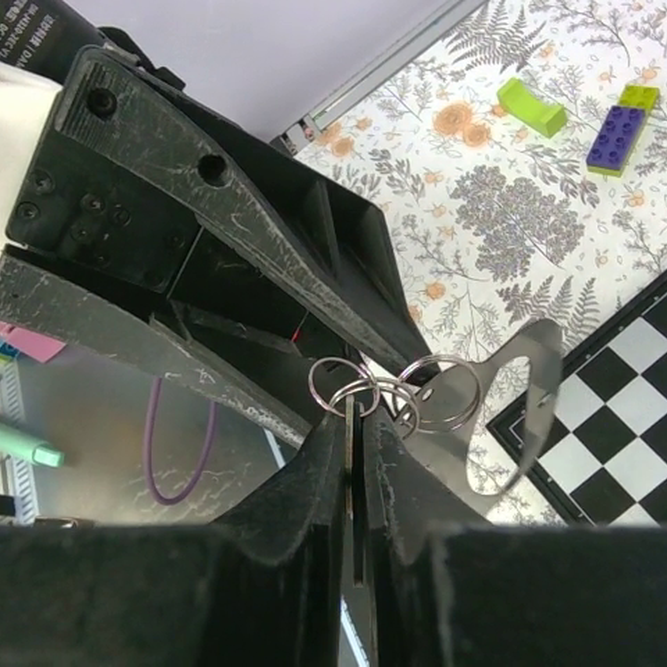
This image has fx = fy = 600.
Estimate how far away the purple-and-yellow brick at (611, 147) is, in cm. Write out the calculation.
Actual size ≈ 6.9 cm
Edges: (600, 172), (631, 107)
Apparent size = √((631 - 600)² + (172 - 107)²) = 72 px
Depth = focal length × actual size / apparent size = 600 × 6.9 / 72 = 57.5 cm
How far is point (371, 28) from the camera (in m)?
0.800
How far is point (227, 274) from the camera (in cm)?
20.0
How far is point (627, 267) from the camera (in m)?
0.533
